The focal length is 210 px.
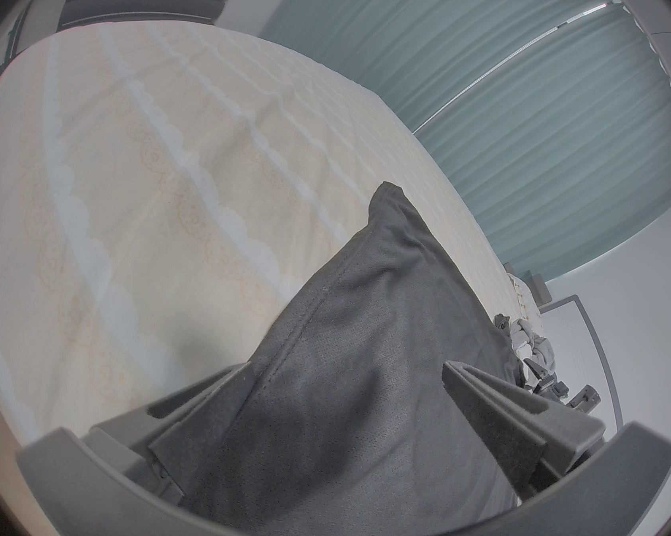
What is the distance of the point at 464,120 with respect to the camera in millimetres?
1050

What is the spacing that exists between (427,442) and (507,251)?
1881mm

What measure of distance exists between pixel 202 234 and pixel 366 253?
0.408 feet

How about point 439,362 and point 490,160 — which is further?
point 490,160

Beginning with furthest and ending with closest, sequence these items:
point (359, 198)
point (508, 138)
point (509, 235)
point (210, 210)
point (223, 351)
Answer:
point (509, 235)
point (508, 138)
point (359, 198)
point (210, 210)
point (223, 351)

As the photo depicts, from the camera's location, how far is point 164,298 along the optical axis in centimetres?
7.8

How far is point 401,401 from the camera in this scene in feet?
0.43

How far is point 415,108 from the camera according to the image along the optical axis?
1155 mm

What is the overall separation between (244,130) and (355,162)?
0.16 metres

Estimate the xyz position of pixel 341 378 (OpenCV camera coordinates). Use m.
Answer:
(0.003, 0.065, 0.113)

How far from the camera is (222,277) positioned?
0.333ft

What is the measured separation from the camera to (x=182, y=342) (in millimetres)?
77

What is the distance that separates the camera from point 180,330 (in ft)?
0.26

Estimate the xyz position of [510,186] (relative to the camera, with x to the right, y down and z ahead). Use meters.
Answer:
(1.247, -0.590, 1.124)

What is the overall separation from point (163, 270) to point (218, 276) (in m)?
0.03

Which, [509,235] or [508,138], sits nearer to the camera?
[508,138]

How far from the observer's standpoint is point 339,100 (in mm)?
386

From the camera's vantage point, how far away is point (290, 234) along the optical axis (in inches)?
5.63

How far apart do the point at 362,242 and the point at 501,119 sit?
1.61 meters

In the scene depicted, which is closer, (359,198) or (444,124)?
(359,198)

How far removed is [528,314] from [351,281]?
1.43 metres

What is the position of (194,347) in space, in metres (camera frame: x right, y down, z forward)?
(-0.064, 0.036, 0.079)

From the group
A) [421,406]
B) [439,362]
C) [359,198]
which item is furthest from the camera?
[359,198]
